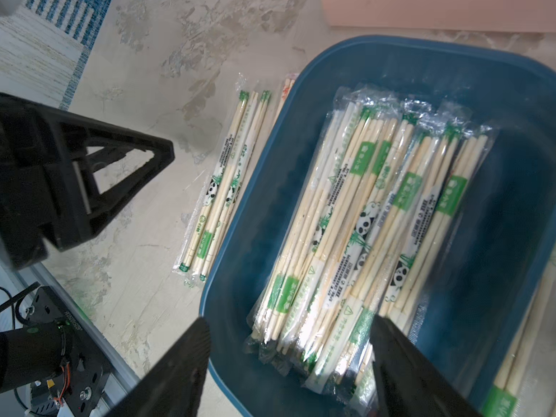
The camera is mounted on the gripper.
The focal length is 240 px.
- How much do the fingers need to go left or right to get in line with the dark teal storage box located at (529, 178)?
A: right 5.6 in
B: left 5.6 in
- A
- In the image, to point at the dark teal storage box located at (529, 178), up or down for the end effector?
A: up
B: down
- A
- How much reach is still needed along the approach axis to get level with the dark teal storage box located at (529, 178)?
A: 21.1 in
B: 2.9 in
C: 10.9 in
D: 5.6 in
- B
